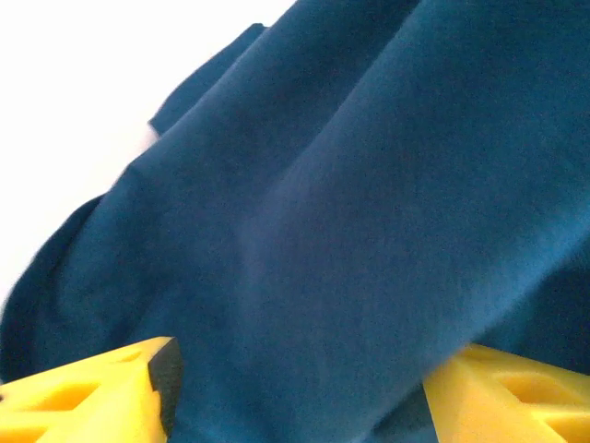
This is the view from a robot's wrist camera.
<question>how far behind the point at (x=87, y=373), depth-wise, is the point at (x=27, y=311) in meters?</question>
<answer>0.081 m.</answer>
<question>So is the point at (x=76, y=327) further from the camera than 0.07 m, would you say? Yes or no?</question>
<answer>Yes.</answer>
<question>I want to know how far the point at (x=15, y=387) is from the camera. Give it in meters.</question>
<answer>0.068 m.</answer>
